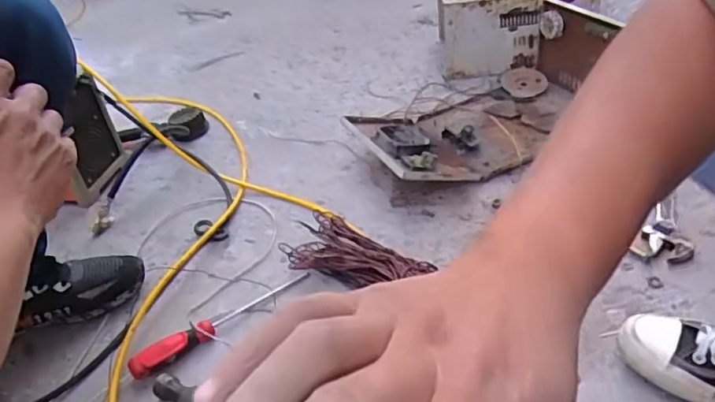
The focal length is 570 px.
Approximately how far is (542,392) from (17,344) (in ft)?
2.568

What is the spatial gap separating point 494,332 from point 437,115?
89.1 centimetres

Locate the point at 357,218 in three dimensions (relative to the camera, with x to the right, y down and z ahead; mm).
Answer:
(-1, 27, 867)

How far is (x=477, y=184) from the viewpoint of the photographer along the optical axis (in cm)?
89.9

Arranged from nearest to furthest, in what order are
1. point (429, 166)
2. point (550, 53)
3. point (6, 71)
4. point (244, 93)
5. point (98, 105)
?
point (6, 71), point (429, 166), point (98, 105), point (550, 53), point (244, 93)

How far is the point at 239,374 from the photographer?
17.9 centimetres

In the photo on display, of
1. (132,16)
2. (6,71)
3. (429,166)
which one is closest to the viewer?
(6,71)

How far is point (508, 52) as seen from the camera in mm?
1164

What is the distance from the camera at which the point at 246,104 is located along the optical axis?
4.039 ft

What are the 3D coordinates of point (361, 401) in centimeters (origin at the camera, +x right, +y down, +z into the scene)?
(0.1, 5.4, 15.4)

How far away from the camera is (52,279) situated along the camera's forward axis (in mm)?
733

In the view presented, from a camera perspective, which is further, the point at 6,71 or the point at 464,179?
the point at 464,179

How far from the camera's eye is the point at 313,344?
0.538 ft

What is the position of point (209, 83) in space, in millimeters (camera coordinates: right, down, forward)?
(-343, -272, 1325)

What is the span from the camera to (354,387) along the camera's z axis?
15.7 cm

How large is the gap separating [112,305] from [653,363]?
0.663 m

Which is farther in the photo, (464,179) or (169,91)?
(169,91)

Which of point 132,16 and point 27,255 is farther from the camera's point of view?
point 132,16

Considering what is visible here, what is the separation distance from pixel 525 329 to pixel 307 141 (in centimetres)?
90.8

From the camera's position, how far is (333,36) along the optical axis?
1467 mm

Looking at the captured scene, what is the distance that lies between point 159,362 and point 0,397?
194mm

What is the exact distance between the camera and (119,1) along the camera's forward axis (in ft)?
5.769

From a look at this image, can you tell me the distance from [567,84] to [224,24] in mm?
996
